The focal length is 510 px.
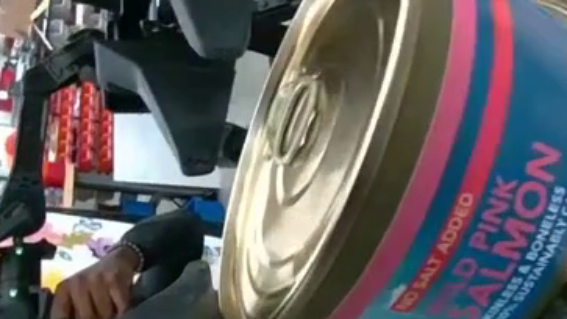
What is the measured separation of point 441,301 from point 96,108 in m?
3.73

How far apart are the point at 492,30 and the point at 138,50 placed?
0.546 feet

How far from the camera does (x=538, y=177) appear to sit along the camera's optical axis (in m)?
0.08

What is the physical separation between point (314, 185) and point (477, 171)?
0.095ft

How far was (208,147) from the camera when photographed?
0.612 feet

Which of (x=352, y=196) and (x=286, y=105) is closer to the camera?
(x=352, y=196)

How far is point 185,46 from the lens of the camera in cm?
21.9

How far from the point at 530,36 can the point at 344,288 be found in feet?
0.17

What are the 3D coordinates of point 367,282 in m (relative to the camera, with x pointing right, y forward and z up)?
(0.013, 0.076, -0.019)

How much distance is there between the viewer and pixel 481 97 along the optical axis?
0.07 meters

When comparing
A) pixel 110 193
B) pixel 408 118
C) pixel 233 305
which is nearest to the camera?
pixel 408 118

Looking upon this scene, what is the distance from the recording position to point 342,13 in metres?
0.10

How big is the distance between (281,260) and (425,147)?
34 millimetres

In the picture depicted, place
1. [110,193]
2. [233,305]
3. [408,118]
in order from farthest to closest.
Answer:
[110,193] → [233,305] → [408,118]

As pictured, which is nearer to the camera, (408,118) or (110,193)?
(408,118)

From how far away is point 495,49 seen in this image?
0.08 meters

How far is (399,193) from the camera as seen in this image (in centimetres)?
7.1

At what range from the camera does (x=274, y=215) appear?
0.328ft

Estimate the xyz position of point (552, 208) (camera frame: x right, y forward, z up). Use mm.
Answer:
(43, 78, -8)

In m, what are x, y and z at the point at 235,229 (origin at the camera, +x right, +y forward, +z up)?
(-0.011, 0.114, -0.016)

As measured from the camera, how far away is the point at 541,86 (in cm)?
7.8

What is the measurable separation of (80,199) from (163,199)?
50.5 centimetres
